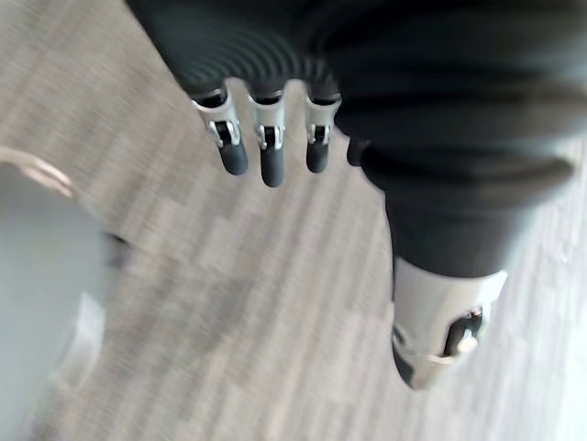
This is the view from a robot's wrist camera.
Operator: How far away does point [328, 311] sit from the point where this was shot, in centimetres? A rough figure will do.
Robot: Estimated at 74 centimetres.
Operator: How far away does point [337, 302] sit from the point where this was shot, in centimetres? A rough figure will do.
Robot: Estimated at 76 centimetres.
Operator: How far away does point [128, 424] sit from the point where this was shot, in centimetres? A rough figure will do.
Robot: Estimated at 53 centimetres.
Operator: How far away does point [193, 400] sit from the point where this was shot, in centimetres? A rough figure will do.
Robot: Estimated at 59 centimetres.
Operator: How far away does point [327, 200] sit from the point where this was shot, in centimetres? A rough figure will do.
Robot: Estimated at 75 centimetres.
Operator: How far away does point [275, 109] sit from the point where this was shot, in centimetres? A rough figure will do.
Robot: Estimated at 16 centimetres.
